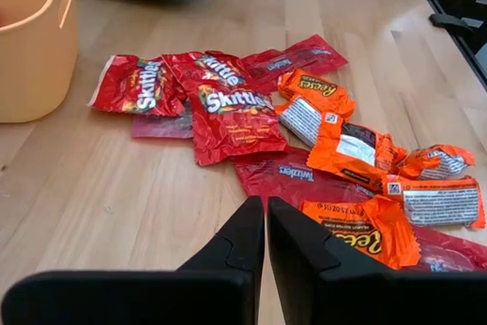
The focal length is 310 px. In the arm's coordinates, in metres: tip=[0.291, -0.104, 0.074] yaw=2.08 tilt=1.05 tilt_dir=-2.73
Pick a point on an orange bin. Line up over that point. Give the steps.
Orange bin: at (5, 65)
Where the gripper would land: (233, 284)
Gap right in the picture ≈ -0.141 m
Gap up in the picture ≈ 0.094 m
Picture right, in the arm's axes = (cos(yaw), sin(yaw)) = (cos(2.08), sin(2.08)) = (-0.487, 0.873)
Picture up, in the arm's axes = (-sin(yaw), cos(yaw)) = (-0.873, -0.487)
Move = gap right · picture right + gap up · picture up = -0.141 · (-0.487, 0.873) + 0.094 · (-0.873, -0.487) = (-0.013, -0.169) m
Target = tip + move = (0.291, -0.104) + (-0.013, -0.169) = (0.278, -0.273) m
Distance to move = √((-0.013)² + (-0.169)²) = 0.169 m
Already lined up (within 0.02 m)? 0.169 ≥ 0.02, so no
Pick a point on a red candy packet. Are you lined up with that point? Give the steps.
Red candy packet: at (138, 89)
Where the gripper would land: (233, 284)
Gap right in the picture ≈ -0.080 m
Gap up in the picture ≈ 0.138 m
Picture right, in the arm's axes = (cos(yaw), sin(yaw)) = (cos(2.08), sin(2.08)) = (-0.487, 0.873)
Picture up, in the arm's axes = (-sin(yaw), cos(yaw)) = (-0.873, -0.487)
Move = gap right · picture right + gap up · picture up = -0.080 · (-0.487, 0.873) + 0.138 · (-0.873, -0.487) = (-0.082, -0.137) m
Target = tip + move = (0.291, -0.104) + (-0.082, -0.137) = (0.209, -0.241) m
Distance to move = √((-0.082)² + (-0.137)²) = 0.160 m
Lined up (within 0.02 m)? 0.160 ≥ 0.02, so no
